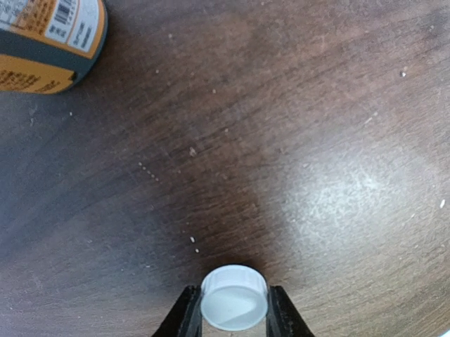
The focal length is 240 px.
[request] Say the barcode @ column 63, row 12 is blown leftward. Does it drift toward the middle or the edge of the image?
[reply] the edge
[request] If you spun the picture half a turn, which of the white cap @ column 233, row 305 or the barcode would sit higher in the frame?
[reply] the white cap
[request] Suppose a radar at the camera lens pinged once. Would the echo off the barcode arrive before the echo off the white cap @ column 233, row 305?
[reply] yes
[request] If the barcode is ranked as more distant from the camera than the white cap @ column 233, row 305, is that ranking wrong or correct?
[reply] wrong
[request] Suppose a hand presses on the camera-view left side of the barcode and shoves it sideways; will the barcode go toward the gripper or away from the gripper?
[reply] toward the gripper
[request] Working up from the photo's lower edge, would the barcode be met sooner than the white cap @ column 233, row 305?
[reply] no
